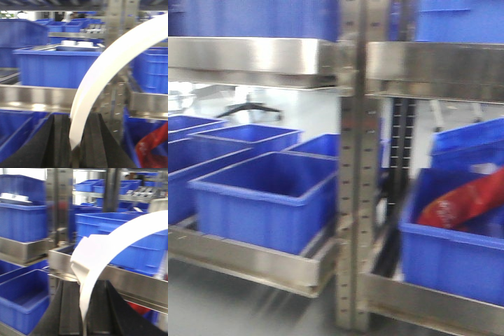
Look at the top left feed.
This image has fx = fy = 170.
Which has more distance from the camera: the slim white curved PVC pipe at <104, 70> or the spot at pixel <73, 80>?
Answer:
The spot at pixel <73, 80> sits farther back.
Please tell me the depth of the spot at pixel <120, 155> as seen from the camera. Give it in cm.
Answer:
Estimated at 7.7 centimeters.
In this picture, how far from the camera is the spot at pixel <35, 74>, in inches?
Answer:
It's 28.6 inches away.
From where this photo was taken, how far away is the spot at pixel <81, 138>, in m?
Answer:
Around 0.094 meters.
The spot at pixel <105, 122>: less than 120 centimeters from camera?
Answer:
Yes.
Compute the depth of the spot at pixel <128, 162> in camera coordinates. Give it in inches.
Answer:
Roughly 2.8 inches from the viewpoint.
